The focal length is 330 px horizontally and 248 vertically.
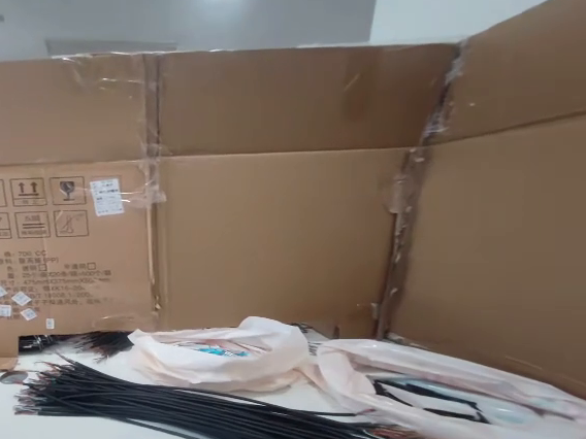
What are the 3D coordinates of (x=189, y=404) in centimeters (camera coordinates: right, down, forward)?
(-11.5, 33.4, 40.4)

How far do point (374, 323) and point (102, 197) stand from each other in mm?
704

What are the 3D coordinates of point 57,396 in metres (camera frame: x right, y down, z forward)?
(-0.311, 0.345, 0.355)

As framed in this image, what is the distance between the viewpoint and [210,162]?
2.123 ft

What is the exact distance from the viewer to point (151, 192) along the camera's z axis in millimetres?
576

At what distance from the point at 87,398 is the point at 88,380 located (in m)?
0.045

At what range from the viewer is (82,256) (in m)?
0.521

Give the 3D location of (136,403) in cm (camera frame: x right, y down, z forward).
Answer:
(-18.7, 34.0, 38.2)

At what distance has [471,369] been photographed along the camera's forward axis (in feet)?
2.150

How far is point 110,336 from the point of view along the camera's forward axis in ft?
1.991

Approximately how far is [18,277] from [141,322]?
0.900 ft

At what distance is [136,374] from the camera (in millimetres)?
481

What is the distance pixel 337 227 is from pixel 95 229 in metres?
0.488

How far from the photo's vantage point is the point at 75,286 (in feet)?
1.698

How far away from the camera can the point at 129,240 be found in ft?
1.842

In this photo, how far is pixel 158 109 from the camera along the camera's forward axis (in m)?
0.566
